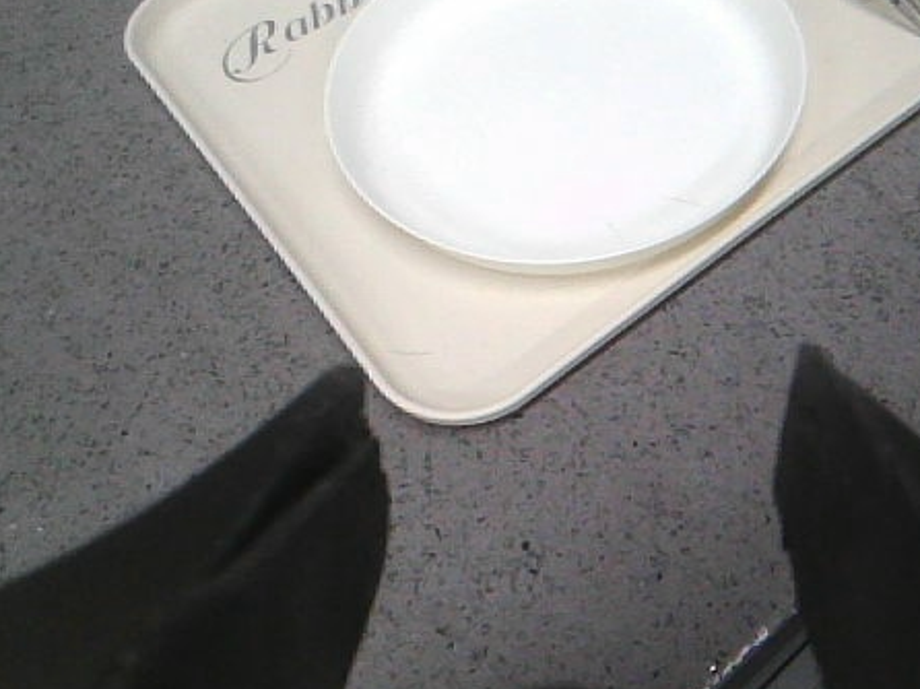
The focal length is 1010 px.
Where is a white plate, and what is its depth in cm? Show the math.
Position in the image: (568, 89)
Endpoints: (326, 93), (803, 93)
Apparent size = 803 − 326 = 477 px
Actual size ≈ 18.0 cm
Distance = focal length × actual size ÷ apparent size = 1010 × 18.0 ÷ 477 = 38.1 cm
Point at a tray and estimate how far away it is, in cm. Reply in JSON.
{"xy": [456, 337], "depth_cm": 33.9}
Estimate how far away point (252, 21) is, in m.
0.446
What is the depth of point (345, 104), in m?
0.391
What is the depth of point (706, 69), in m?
0.399
